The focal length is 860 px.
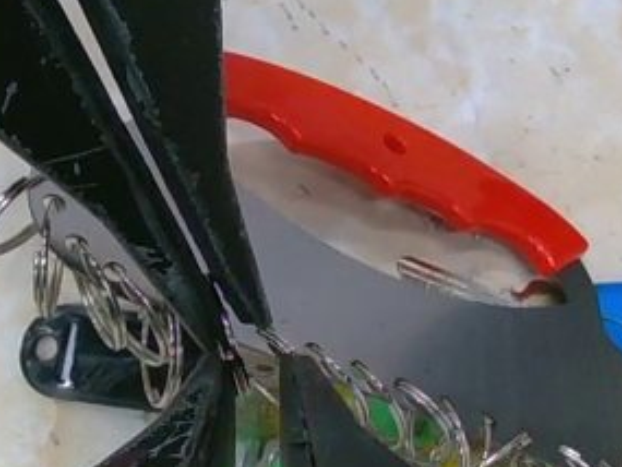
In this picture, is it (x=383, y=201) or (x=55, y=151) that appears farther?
(x=383, y=201)

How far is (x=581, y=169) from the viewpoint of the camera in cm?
24.2

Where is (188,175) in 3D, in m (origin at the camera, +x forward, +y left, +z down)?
(0.114, 0.016, -0.008)

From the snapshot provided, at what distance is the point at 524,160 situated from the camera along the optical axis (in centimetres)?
24.0

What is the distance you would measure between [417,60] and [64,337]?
4.93 inches

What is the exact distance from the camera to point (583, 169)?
0.24 m

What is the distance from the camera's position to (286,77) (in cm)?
20.8

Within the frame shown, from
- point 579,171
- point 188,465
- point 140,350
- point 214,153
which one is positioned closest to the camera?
point 188,465

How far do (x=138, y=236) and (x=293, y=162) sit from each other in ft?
0.37

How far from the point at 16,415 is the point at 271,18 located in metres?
0.13

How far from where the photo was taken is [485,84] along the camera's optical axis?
0.25m

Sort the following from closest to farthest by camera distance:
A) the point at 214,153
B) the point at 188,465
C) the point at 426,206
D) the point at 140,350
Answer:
the point at 188,465 < the point at 214,153 < the point at 140,350 < the point at 426,206

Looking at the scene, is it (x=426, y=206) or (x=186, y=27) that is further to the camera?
(x=426, y=206)

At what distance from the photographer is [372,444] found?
0.10 m

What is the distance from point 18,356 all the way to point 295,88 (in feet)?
0.30

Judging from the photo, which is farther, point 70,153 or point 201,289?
point 201,289

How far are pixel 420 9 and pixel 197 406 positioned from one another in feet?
0.56

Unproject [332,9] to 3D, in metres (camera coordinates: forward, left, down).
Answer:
(0.247, -0.006, -0.064)

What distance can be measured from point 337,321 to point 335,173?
0.07m

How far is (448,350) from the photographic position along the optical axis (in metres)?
0.18

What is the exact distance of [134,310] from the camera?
0.17 m

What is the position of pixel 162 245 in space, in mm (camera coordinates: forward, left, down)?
(121, 21, 2)

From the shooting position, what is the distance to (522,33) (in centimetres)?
25.6
